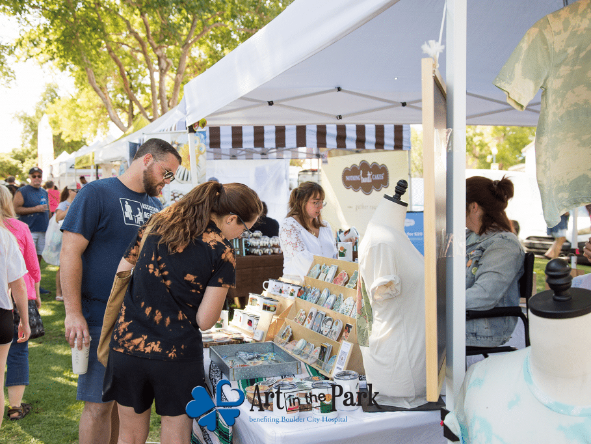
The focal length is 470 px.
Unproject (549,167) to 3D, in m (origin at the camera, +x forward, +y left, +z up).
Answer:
(1.62, -0.86, 0.18)

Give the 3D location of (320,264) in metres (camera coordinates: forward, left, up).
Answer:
(3.13, -0.17, -0.28)

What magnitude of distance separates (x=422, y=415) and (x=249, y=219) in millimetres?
1046

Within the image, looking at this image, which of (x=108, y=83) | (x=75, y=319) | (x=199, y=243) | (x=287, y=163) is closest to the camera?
(x=199, y=243)

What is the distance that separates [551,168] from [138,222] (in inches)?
75.8

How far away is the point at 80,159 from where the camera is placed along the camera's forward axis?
39.2 ft

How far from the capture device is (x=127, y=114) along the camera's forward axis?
71.1 feet

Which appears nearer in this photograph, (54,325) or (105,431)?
(105,431)

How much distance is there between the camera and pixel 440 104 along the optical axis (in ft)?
4.42

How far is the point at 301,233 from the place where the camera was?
13.9 ft

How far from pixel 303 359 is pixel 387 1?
1.69 meters

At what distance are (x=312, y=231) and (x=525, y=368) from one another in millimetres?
3282

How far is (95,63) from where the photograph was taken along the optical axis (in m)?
11.8

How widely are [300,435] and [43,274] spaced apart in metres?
9.21

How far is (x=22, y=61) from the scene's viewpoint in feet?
46.3

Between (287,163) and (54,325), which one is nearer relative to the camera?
(54,325)

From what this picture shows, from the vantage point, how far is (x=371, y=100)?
14.8ft

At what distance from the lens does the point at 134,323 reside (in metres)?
1.82

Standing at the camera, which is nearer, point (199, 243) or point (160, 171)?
point (199, 243)

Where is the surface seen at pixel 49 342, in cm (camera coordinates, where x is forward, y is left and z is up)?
(527, 278, -135)

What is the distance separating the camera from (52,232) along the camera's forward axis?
652 cm

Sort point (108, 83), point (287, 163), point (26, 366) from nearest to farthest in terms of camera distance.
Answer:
point (26, 366) → point (287, 163) → point (108, 83)

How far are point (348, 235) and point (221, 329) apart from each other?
164cm
